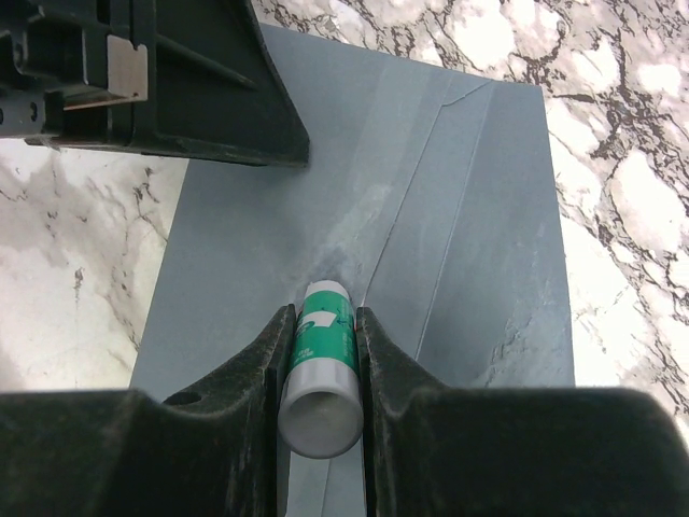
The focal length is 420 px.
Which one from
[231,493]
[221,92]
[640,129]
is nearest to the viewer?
[231,493]

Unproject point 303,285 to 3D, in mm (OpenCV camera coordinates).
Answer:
(-18, 10, 169)

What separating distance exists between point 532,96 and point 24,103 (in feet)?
0.531

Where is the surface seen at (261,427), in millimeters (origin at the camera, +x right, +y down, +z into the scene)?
(-16, 30, 77)

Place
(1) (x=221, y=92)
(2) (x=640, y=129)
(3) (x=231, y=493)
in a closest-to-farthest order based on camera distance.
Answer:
(3) (x=231, y=493)
(1) (x=221, y=92)
(2) (x=640, y=129)

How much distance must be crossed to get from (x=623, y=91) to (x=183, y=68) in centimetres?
16.0

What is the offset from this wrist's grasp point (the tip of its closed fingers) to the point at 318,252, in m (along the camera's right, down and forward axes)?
(-0.006, -0.023, 0.020)

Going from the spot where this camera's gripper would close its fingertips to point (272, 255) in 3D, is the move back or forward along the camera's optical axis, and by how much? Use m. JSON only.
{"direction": "forward", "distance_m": 0.021}

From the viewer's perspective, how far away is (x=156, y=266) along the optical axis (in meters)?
0.175

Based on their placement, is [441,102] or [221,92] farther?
[441,102]

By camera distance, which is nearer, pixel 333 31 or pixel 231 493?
pixel 231 493

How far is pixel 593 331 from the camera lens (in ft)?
0.538

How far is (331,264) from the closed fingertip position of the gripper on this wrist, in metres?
0.027

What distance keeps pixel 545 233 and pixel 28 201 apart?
215 mm

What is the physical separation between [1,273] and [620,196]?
258 millimetres

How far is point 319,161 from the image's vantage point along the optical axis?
0.552ft

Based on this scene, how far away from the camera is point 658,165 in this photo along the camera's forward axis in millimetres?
161

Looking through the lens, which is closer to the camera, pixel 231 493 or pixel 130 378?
pixel 231 493

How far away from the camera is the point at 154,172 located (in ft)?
0.572

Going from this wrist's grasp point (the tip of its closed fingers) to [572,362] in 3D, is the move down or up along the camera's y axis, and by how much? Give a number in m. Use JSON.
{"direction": "down", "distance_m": 0.020}

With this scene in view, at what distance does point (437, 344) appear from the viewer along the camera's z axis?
0.167 m

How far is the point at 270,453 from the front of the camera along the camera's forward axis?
0.087 metres

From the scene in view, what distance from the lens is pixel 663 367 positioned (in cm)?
16.3

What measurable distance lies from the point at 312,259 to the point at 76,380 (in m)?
0.115

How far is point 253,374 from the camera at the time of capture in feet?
0.289

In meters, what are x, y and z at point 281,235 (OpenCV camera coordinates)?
(-0.027, -0.010, 0.170)
